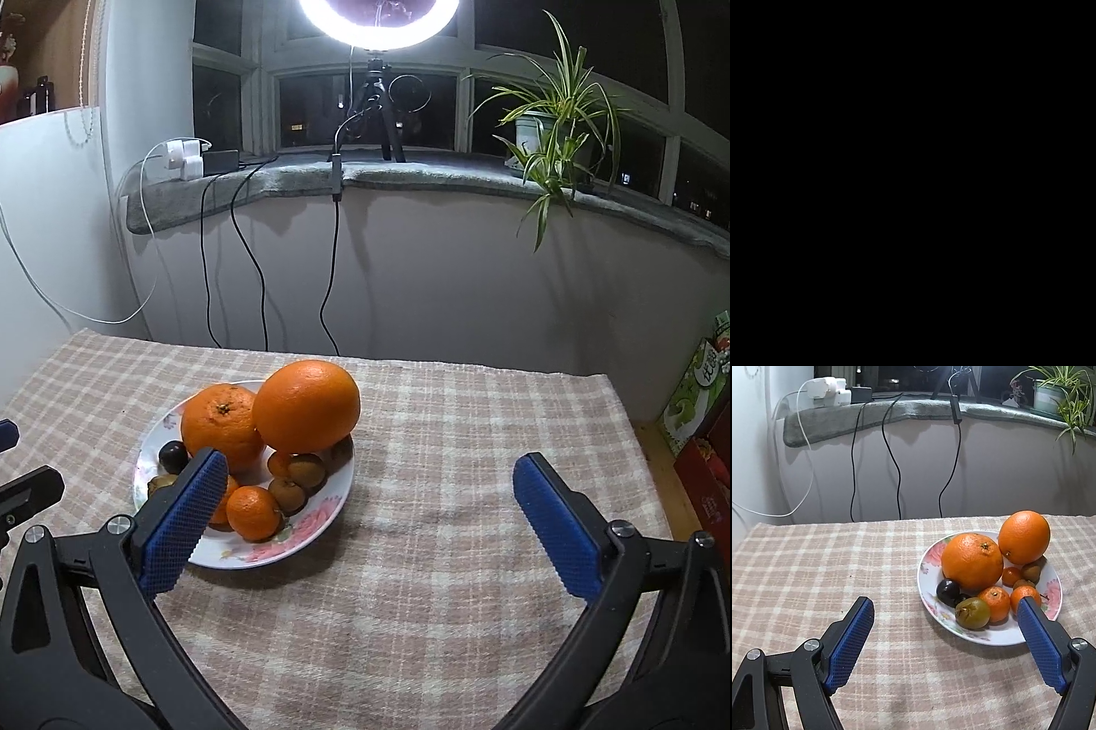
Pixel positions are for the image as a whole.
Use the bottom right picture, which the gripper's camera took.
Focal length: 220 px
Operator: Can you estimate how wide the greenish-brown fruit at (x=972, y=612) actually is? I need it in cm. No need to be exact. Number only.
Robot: 3
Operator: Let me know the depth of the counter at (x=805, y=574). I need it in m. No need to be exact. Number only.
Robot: 0.27
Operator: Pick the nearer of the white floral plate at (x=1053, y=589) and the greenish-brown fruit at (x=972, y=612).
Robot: greenish-brown fruit
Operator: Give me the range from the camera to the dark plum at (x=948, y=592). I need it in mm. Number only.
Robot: 231
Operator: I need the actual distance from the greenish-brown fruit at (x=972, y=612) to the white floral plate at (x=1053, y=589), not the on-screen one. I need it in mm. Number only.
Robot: 118
